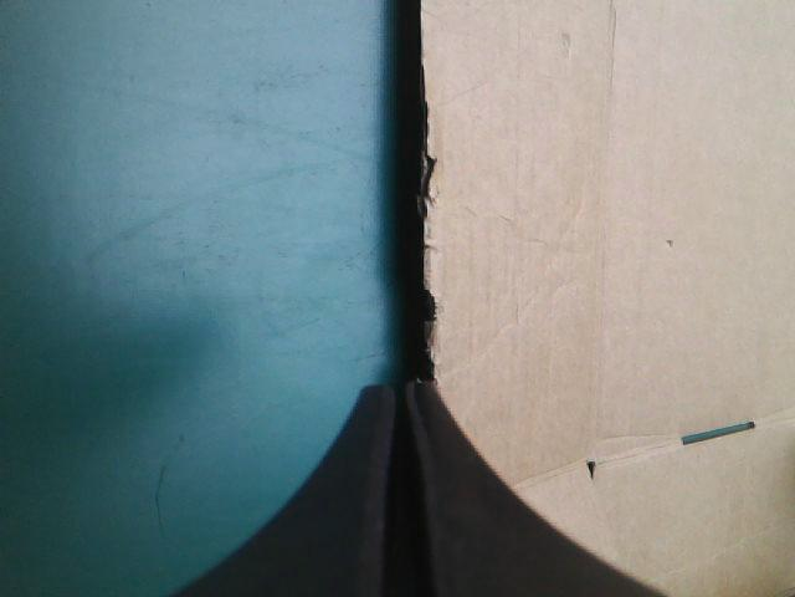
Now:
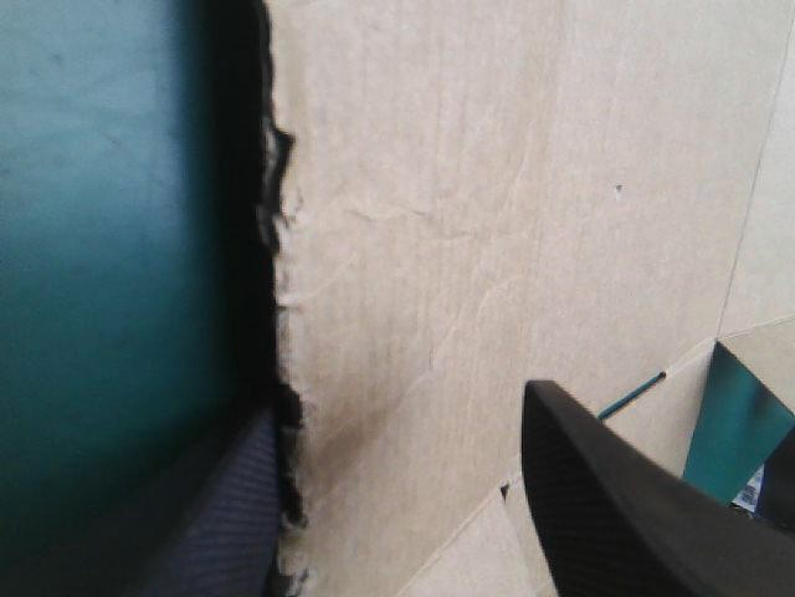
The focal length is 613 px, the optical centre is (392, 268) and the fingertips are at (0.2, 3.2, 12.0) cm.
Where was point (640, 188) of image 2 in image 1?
[691, 246]
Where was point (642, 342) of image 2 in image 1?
[719, 382]
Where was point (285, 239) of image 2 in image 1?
[429, 209]
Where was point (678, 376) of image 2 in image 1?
[771, 432]
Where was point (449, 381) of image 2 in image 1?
[531, 338]
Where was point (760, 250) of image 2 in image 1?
out of view
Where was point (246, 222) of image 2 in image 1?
[411, 204]
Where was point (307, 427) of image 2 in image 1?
[438, 320]
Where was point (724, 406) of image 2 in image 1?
out of view
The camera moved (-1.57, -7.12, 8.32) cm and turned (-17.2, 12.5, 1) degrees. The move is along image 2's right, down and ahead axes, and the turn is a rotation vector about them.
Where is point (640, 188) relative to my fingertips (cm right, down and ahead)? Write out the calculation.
Same point in image 1: (691, 246)
Lens distortion: small
Corrected for the turn = (691, 246) rotated by (17.2, -12.5, -1) degrees = (548, 59)
Shift in y = 59 - 188 = -129 px
Pixels from centre = 59 - 268 = -209 px
Depth = (focal length * move down - pixels from centre * move ahead) / shift = (613 * (-7.12) - (-209) * 8.32) / (-129) = (-4364.56 - (-1738.88)) / (-129) = -2625.68 / (-129) = 20.4 cm
Right of the camera = (x - centre x) * depth / focal length = (640 - 392) * 20.4 / 613 = 8.3 cm
Down from the camera = (y - centre y) * depth / focal length = (188 - 268) * 20.4 / 613 = -2.7 cm
Offset = (right, down, depth) - fingertips = (8.3, -2.7, 20.4) - (0.2, 3.2, 12.0) = (8.1, -5.9, 8.4) cm
Between the fingers? no
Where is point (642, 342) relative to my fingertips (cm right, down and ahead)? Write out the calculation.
Same point in image 1: (719, 382)
Lens distortion: small
Corrected for the turn = (719, 382) rotated by (17.2, -12.5, -1) degrees = (561, 190)
Shift in y = 190 - 342 = -152 px
Pixels from centre = 190 - 268 = -78 px
Depth = (focal length * move down - pixels from centre * move ahead) / shift = (613 * (-7.12) - (-78) * 8.32) / (-152) = (-4364.56 - (-648.96)) / (-152) = -3715.6 / (-152) = 24.4 cm
Right of the camera = (x - centre x) * depth / focal length = (642 - 392) * 24.4 / 613 = 10.0 cm
Down from the camera = (y - centre y) * depth / focal length = (342 - 268) * 24.4 / 613 = 2.9 cm
Offset = (right, down, depth) - fingertips = (10.0, 2.9, 24.4) - (0.2, 3.2, 12.0) = (9.8, -0.3, 12.4) cm
Between the fingers? no
